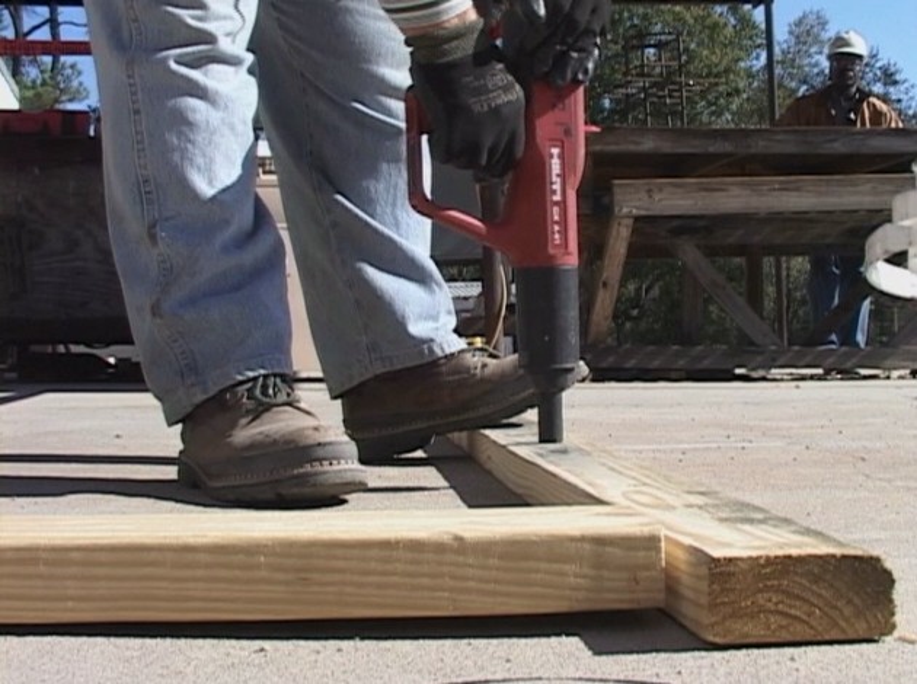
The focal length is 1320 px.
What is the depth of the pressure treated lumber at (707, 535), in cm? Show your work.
Opposite edges: (456, 443), (894, 605)
Physical span ≈ 30.8 cm
Span in the image = √((894 - 456)² + (605 - 443)²) = 467 px
Distance = focal length · physical span / span in the image = 1320 · 30.8 / 467 = 87.1 cm
